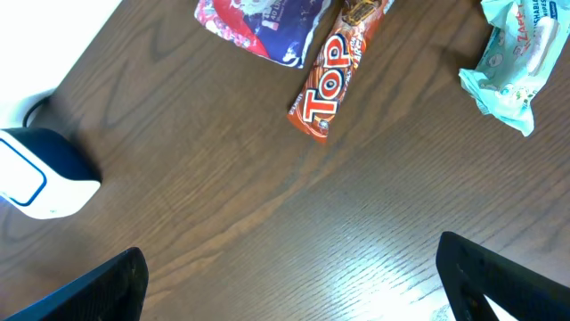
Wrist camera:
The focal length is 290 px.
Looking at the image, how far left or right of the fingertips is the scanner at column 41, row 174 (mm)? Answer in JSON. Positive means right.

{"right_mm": -311}

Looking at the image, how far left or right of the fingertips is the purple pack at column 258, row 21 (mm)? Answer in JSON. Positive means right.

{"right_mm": -24}

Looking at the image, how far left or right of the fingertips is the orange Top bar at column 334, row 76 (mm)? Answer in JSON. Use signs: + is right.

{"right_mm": 51}

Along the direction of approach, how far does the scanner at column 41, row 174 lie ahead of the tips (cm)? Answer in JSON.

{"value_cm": 25.2}

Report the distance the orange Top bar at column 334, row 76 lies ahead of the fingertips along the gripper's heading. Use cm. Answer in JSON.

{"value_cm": 22.8}

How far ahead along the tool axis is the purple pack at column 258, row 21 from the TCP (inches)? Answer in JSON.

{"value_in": 8.9}

